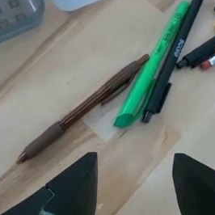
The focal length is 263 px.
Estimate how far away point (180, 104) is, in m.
0.234
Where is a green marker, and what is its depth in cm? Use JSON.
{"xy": [154, 62], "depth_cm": 23.3}
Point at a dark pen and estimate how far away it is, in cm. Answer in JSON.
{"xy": [175, 51], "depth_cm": 23.6}
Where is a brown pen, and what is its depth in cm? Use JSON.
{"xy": [86, 108], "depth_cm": 22.6}
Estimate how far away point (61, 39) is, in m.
0.239
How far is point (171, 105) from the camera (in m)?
0.233
